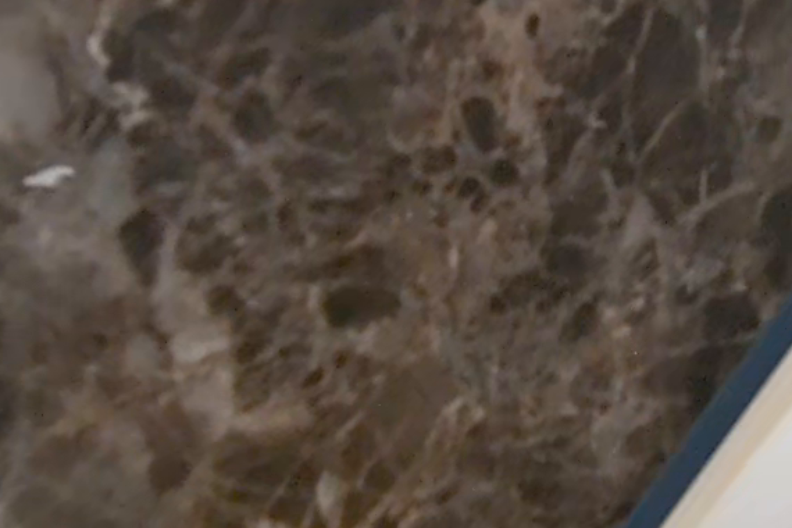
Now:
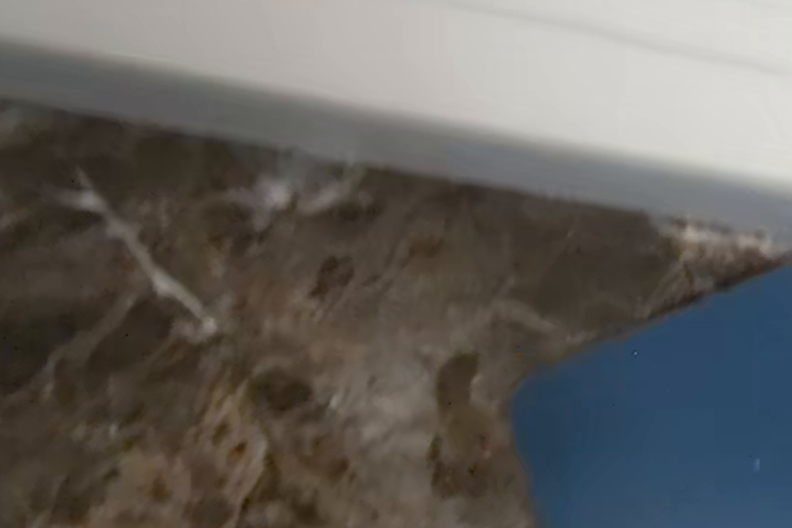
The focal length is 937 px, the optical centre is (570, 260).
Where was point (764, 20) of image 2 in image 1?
out of view
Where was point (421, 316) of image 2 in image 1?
out of view
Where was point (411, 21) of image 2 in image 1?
out of view
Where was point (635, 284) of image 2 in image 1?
out of view
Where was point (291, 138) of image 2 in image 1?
out of view
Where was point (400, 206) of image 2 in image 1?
out of view
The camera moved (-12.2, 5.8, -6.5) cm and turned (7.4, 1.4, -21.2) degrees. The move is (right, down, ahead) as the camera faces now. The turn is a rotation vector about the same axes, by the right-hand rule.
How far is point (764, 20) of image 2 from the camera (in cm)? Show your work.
Match in image 1: out of view, so can't triangulate
Estimated depth: about 13.9 cm
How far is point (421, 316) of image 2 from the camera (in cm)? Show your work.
Match in image 1: out of view, so can't triangulate
Estimated depth: about 13.1 cm
